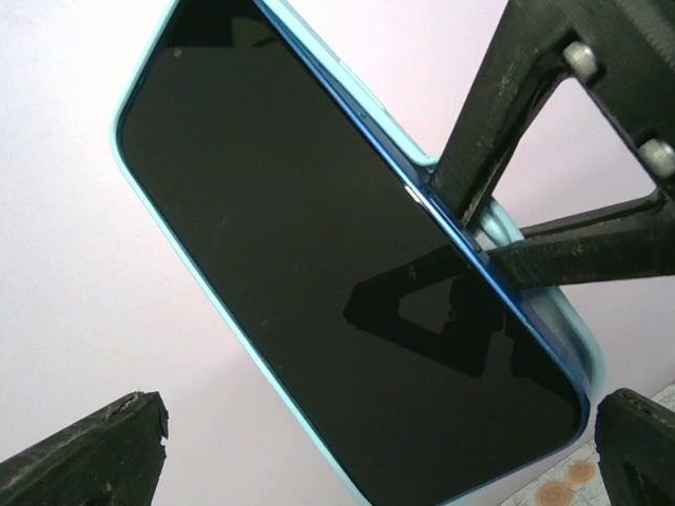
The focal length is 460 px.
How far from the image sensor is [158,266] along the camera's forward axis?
0.425 metres

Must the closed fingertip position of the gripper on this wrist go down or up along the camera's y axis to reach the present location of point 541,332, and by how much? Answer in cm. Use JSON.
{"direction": "up", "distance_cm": 1.8}

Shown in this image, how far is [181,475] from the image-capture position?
44.9cm

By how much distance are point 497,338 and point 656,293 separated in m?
0.523

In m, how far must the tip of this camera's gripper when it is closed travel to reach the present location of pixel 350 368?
0.025

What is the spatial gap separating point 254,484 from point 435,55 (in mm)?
462

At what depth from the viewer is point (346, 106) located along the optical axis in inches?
4.13

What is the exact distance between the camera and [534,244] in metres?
0.092

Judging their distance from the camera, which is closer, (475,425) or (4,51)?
(475,425)

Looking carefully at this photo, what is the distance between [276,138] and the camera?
117 mm

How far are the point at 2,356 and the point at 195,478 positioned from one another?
0.203 meters

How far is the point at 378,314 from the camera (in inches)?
4.39

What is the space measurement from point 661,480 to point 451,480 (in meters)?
0.050

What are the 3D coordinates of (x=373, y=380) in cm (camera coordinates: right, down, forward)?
(0.9, 3.2, 11.6)

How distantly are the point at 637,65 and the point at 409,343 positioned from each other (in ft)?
0.235

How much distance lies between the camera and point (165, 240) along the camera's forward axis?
425 mm

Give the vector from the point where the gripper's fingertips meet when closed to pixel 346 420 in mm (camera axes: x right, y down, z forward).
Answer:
(-6, 11, 28)

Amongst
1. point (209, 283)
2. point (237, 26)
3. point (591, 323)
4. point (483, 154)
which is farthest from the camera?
point (591, 323)

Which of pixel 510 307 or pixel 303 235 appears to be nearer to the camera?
pixel 510 307

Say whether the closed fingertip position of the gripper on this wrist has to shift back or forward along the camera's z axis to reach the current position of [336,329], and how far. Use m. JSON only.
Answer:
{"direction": "forward", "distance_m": 0.024}

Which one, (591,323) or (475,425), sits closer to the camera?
(475,425)

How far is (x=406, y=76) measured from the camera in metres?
0.440

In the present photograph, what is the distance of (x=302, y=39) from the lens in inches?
4.29

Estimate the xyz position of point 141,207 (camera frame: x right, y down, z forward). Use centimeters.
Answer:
(-17.3, -4.1, 41.8)

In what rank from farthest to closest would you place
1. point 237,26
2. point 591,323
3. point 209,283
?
point 591,323
point 209,283
point 237,26

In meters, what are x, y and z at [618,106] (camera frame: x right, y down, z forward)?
(0.046, -0.024, 0.071)

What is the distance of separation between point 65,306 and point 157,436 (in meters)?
0.379
